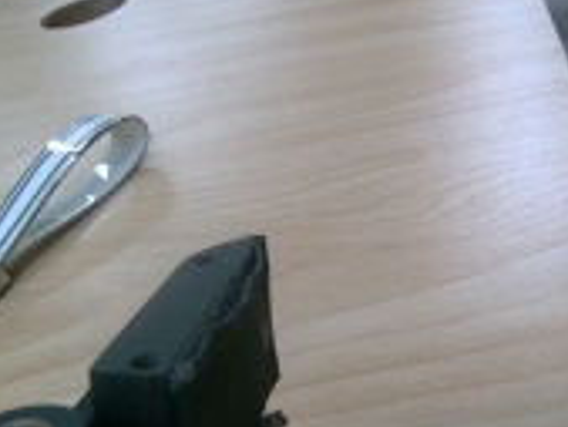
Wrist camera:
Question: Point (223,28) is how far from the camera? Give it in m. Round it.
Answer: 0.38

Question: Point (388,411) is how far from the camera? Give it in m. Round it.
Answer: 0.16

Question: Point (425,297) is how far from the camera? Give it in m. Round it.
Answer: 0.18

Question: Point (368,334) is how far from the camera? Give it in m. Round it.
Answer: 0.18

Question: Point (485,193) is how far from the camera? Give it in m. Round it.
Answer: 0.21

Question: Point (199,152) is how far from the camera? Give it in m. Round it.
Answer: 0.28

